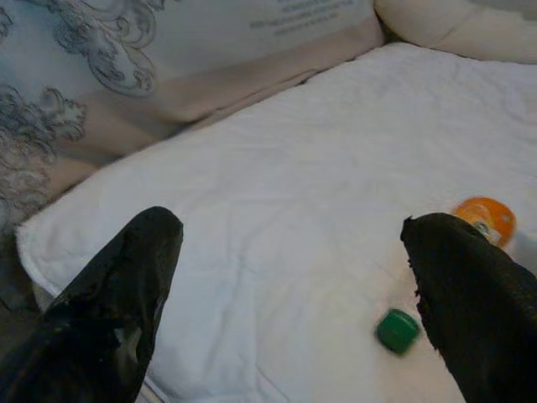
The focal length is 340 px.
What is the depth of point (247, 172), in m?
0.451
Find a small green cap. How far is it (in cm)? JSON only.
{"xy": [398, 332], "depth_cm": 26.7}
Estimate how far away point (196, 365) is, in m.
0.291
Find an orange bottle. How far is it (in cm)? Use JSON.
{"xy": [485, 217], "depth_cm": 31.9}
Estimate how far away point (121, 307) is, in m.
0.064
